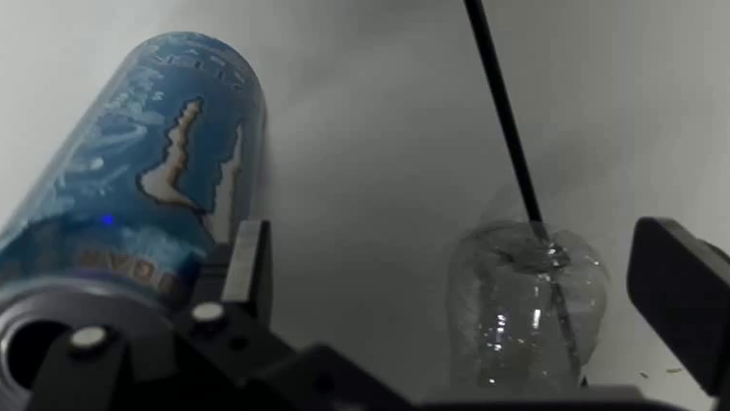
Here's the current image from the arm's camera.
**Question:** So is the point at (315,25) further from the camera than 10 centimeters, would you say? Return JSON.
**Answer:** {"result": true}

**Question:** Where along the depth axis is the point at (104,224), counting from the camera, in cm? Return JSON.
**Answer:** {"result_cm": 13.7}

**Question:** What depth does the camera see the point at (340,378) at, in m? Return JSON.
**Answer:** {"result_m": 0.092}

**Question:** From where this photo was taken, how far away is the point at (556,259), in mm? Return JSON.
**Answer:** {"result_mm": 316}

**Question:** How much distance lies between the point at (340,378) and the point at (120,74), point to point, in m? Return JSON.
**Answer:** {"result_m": 0.176}

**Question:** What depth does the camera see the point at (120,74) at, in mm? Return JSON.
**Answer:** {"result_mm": 229}

